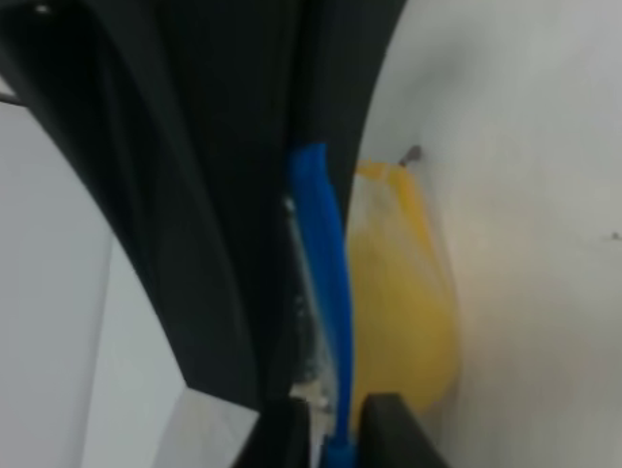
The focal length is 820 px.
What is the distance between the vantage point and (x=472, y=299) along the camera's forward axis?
0.284 meters

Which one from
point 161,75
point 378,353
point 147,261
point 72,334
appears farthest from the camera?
point 72,334

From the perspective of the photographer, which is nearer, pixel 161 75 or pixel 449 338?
pixel 161 75

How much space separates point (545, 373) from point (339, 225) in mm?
159

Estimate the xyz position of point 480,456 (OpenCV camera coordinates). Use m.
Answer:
(0.056, 0.074, 0.275)

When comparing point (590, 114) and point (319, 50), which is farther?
point (590, 114)

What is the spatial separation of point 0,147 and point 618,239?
0.389m

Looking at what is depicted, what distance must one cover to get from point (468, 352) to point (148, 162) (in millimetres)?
187

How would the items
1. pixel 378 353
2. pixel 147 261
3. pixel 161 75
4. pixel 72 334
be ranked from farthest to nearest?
pixel 72 334, pixel 378 353, pixel 147 261, pixel 161 75

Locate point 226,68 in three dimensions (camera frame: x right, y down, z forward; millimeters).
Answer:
(-10, -20, 101)

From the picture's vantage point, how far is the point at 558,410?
25.2 centimetres

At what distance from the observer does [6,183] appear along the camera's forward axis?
19.95 inches

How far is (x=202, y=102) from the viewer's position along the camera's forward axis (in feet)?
0.331

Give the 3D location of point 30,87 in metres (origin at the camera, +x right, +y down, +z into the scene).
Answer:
(-0.039, -0.020, 0.116)

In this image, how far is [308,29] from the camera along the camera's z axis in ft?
0.353

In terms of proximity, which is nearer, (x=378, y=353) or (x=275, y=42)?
(x=275, y=42)

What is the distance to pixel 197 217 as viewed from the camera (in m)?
0.117

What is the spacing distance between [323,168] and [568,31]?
6.89 inches

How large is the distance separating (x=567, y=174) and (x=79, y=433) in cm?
38.1

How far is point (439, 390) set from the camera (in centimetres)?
25.8

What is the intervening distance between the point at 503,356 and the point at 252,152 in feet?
0.604

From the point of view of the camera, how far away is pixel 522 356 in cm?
26.5

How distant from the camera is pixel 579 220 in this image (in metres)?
0.253
